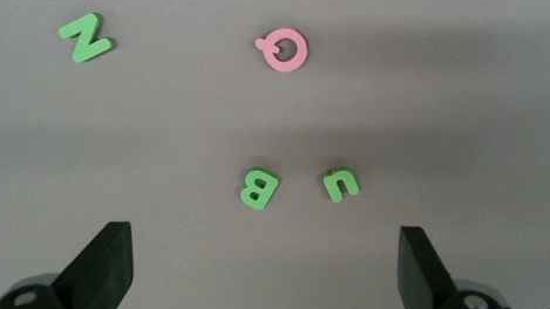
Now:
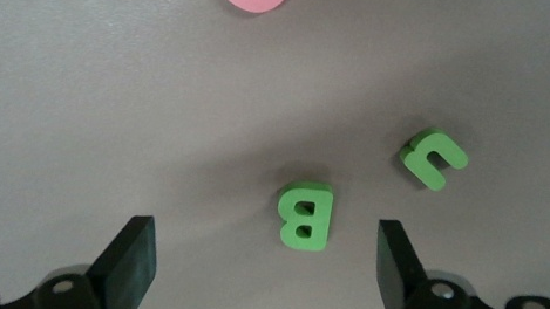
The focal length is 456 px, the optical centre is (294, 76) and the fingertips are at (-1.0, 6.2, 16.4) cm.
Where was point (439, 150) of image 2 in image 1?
[345, 180]
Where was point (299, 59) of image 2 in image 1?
[290, 102]
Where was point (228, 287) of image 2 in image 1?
[198, 211]
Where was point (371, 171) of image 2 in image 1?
[303, 178]
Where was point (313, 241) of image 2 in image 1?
[257, 203]
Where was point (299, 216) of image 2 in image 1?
[255, 186]
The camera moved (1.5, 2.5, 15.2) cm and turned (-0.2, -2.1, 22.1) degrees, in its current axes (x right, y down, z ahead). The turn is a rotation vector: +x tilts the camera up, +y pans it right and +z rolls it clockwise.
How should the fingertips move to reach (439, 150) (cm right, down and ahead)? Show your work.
Match in image 1: (345, 180)
Lens distortion: small
Corrected for the turn = (345, 180) rotated by (0.2, 2.1, -22.1) degrees = (397, 149)
Parallax in x = 397 - 439 = -42 px
Pixels from centre = 397 - 294 = 103 px
Depth = (focal length * move right - pixels from centre * move ahead) / parallax = (456 * 1.5 - 103 * 15.2) / (-42) = (684 - 1565.6) / (-42) = -881.6 / (-42) = 21.0 cm
Right of the camera = (x - centre x) * depth / focal length = (439 - 294) * 21.0 / 456 = 6.7 cm
Down from the camera = (y - centre y) * depth / focal length = (150 - 76) * 21.0 / 456 = 3.4 cm
From the fingertips = (right, down, depth) - fingertips = (6.7, 3.4, 21.0) - (-1.0, 6.2, 16.4) = (7.7, -2.8, 4.6) cm
Would closing now pinch that exact spot? no
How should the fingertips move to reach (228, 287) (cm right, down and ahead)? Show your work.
Match in image 1: (198, 211)
Lens distortion: small
Corrected for the turn = (198, 211) rotated by (0.2, 2.1, -22.1) degrees = (272, 232)
Parallax in y = 232 - 287 = -55 px
Pixels from centre = 232 - 76 = 156 px
Depth = (focal length * move down - pixels from centre * move ahead) / parallax = (456 * 2.5 - 156 * 15.2) / (-55) = (1140 - 2371.2) / (-55) = -1231.2 / (-55) = 22.4 cm
Right of the camera = (x - centre x) * depth / focal length = (228 - 294) * 22.4 / 456 = -3.2 cm
Down from the camera = (y - centre y) * depth / focal length = (287 - 76) * 22.4 / 456 = 10.4 cm
From the fingertips = (right, down, depth) - fingertips = (-3.2, 10.4, 22.4) - (-1.0, 6.2, 16.4) = (-2.2, 4.2, 6.0) cm
Would closing now pinch that exact spot? no
